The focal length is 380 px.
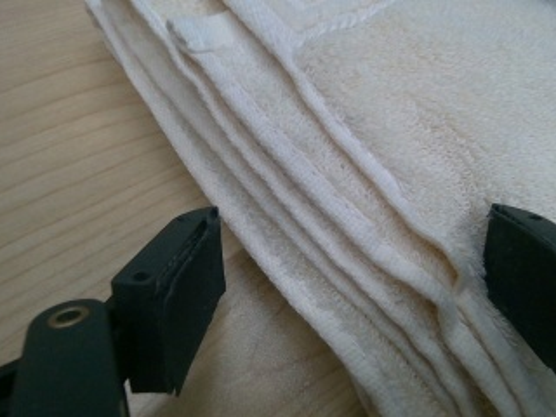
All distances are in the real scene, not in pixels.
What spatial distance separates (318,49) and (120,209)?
0.258ft

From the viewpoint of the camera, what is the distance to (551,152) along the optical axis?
0.094m

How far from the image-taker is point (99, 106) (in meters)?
0.144

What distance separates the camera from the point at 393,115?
0.092m

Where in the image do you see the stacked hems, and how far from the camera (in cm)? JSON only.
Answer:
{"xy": [353, 252], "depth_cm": 8.4}

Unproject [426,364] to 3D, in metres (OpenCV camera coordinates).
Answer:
(0.033, 0.034, 0.080)

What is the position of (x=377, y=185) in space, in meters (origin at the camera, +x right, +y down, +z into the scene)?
(0.023, -0.005, 0.085)

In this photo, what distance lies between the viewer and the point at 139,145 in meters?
0.138

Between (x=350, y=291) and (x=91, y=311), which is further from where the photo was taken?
(x=350, y=291)

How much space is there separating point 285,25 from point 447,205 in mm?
63

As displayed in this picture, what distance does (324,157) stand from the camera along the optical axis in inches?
3.47

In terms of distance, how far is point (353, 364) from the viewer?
8.2cm

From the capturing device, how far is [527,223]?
2.91 inches

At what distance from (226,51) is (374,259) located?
0.217ft

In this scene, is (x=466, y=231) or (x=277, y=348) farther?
(x=277, y=348)

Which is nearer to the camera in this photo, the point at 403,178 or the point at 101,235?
the point at 403,178

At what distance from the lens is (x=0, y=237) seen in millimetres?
119

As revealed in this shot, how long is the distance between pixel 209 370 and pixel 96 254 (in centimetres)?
4.9
